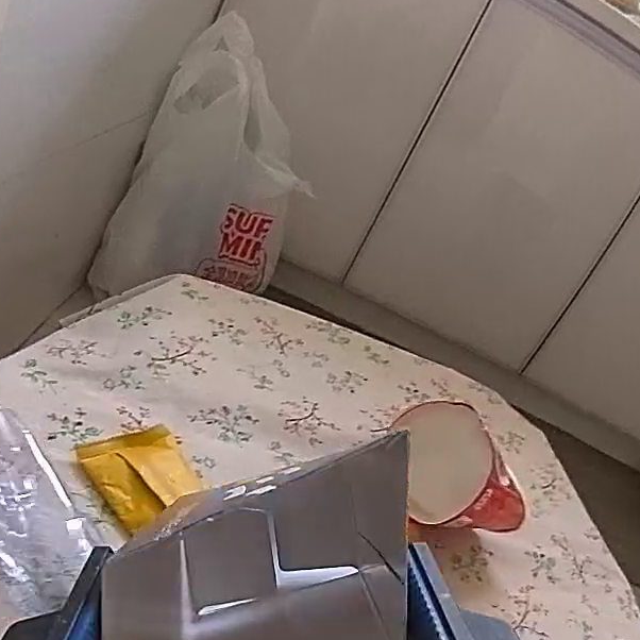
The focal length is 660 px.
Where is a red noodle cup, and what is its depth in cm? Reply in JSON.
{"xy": [459, 477], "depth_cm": 45.5}
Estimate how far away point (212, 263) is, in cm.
98.4
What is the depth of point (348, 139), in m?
1.044
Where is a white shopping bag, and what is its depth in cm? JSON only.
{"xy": [211, 185], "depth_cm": 92.1}
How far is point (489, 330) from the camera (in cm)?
119.8
